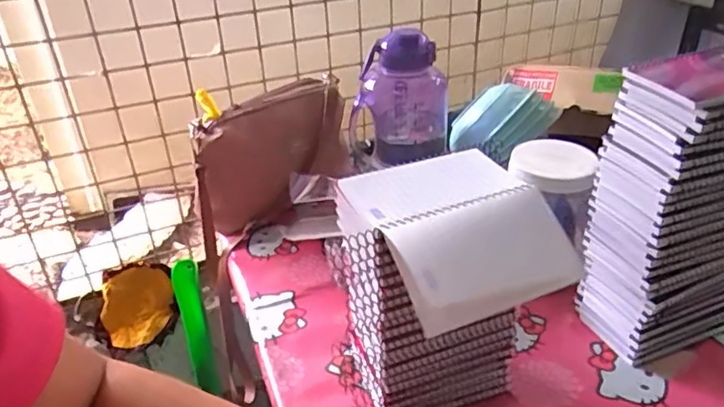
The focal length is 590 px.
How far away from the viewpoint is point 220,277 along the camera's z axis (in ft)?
2.642

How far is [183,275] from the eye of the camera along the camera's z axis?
2.848ft

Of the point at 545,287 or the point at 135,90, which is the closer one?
the point at 545,287

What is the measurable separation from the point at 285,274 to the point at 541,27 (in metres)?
0.670

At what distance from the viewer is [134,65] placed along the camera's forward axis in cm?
81.3

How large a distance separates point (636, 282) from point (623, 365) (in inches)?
3.91

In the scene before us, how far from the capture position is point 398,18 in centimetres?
96.3

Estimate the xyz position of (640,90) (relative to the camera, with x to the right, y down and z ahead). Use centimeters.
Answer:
(23.6, -9.6, 49.8)

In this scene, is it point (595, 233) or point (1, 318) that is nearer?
point (1, 318)

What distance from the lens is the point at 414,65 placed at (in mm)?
770

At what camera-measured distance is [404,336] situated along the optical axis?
19.04 inches

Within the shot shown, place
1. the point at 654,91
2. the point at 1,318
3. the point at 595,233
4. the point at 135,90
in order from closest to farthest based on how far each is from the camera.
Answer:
the point at 1,318, the point at 654,91, the point at 595,233, the point at 135,90

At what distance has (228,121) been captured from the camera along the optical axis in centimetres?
76.1

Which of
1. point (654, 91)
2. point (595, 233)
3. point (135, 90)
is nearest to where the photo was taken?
point (654, 91)

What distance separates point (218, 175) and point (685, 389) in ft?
1.971

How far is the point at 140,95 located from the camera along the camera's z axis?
835mm

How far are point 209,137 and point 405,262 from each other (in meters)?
0.453

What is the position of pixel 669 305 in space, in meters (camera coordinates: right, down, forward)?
(0.295, 0.098, 0.565)

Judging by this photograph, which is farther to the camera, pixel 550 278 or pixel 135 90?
pixel 135 90

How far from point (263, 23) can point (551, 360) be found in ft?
1.940

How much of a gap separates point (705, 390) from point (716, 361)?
4.3cm

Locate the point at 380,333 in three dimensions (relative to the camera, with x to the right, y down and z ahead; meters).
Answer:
(0.015, 0.105, 0.474)

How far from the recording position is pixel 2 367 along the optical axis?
29.0cm
